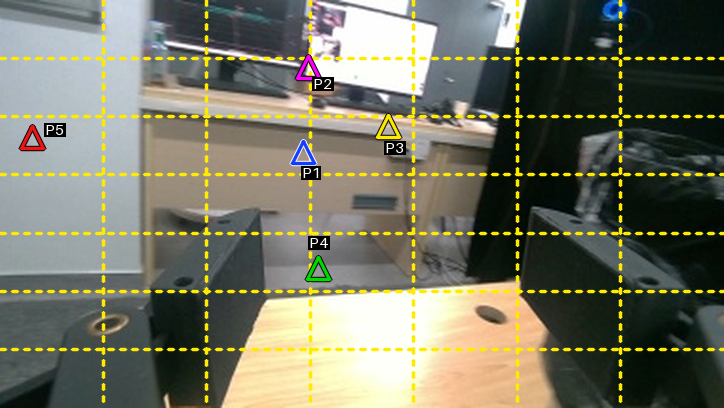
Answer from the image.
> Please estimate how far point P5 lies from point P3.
120 centimeters
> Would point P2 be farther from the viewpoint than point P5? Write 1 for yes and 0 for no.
1
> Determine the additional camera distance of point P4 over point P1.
33 centimeters
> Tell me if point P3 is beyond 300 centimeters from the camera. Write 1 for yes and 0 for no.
0
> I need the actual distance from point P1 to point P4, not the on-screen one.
60 centimeters
